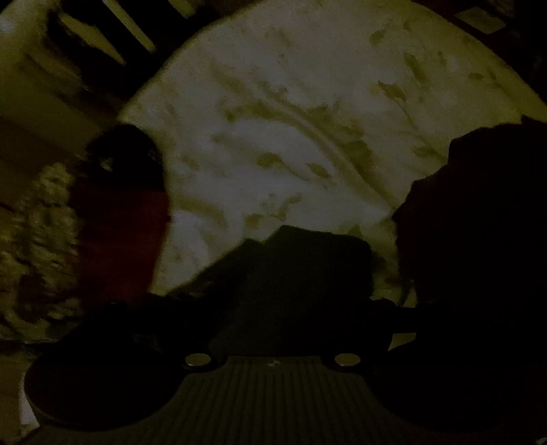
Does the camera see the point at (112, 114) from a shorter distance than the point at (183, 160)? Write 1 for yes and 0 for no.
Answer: 0
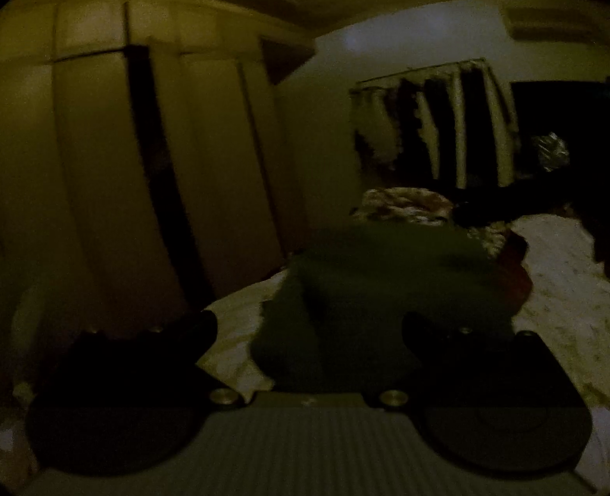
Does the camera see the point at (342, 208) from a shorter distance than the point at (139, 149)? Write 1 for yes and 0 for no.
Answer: 0
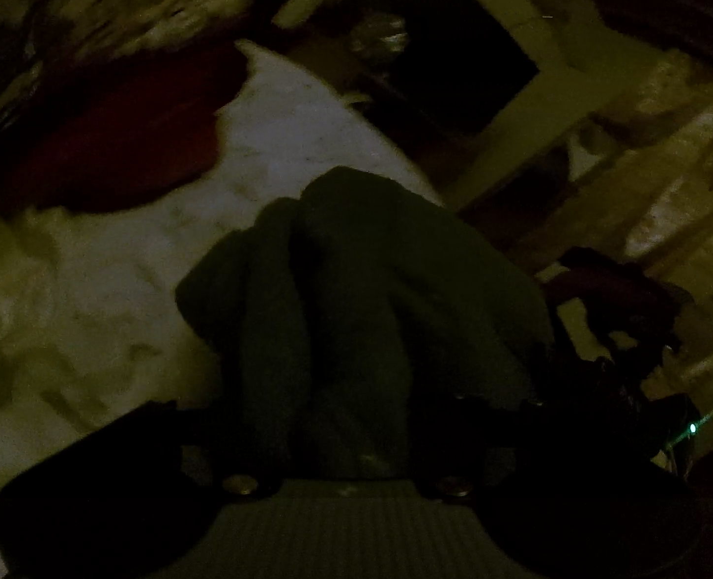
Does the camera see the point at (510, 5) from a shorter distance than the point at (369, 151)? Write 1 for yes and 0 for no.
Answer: 0
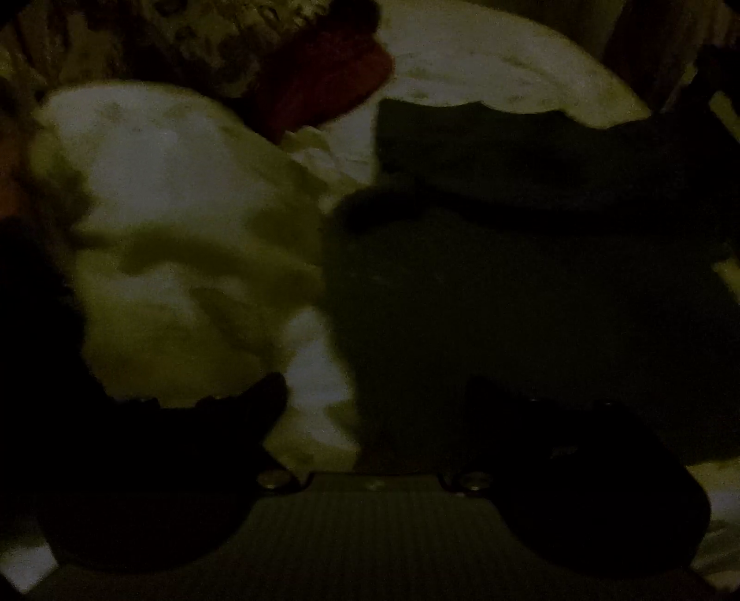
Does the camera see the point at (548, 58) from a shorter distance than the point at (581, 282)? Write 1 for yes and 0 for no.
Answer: 0
